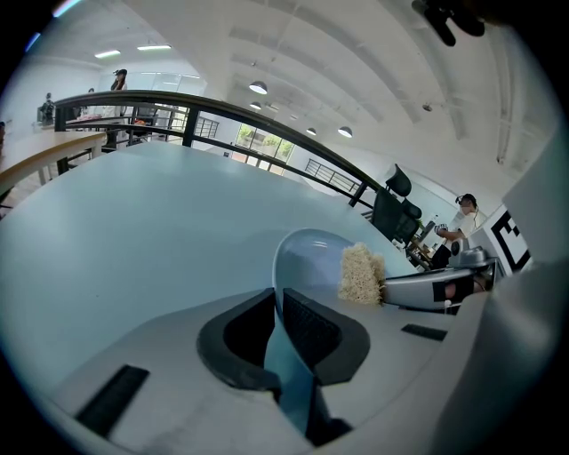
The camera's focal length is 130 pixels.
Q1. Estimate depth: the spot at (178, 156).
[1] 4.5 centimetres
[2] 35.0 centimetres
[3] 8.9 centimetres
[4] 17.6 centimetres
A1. 2

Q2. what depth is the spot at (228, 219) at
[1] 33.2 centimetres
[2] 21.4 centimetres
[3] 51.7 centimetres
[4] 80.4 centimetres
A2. 2

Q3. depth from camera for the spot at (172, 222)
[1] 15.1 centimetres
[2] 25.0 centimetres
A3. 1

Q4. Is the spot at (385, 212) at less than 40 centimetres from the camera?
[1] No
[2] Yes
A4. 1

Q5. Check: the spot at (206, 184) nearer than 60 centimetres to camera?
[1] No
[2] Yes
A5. 2

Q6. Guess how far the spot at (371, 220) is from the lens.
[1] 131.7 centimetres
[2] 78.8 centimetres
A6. 2

